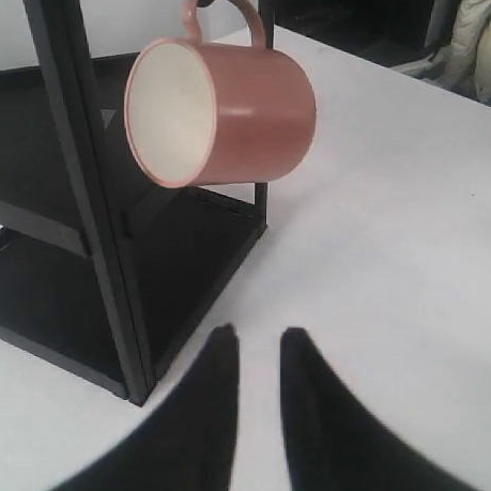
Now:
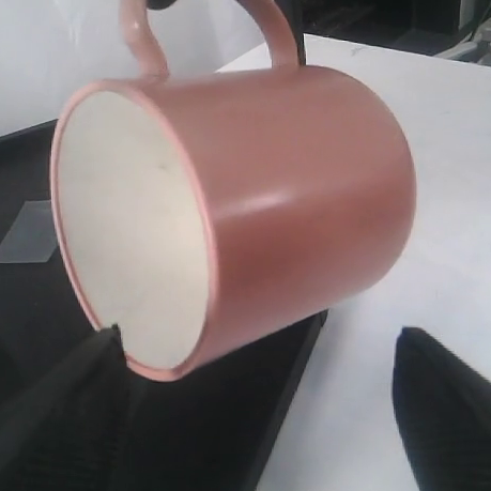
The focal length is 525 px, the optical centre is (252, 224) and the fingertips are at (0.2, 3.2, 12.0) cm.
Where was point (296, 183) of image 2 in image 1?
[258, 107]
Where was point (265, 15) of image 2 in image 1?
[248, 11]
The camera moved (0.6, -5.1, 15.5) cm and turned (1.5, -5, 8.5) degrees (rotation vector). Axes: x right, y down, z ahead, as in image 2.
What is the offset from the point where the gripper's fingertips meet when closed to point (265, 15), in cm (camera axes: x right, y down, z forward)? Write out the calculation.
Match in image 1: (248, 11)
Lens distortion: small, but the parallax is too slight for a reliable depth
Estimated depth ~ 17.0 cm
Right of the camera = (x - centre x) * depth / focal length = (265 - 252) * 17.0 / 525 = 0.4 cm
Down from the camera = (y - centre y) * depth / focal length = (15 - 224) * 17.0 / 525 = -6.8 cm
Offset = (right, down, depth) - fingertips = (0.4, -6.8, 17.0) - (0.2, 3.2, 12.0) = (0.2, -10.0, 5.0) cm
Would closing now pinch that exact spot? no
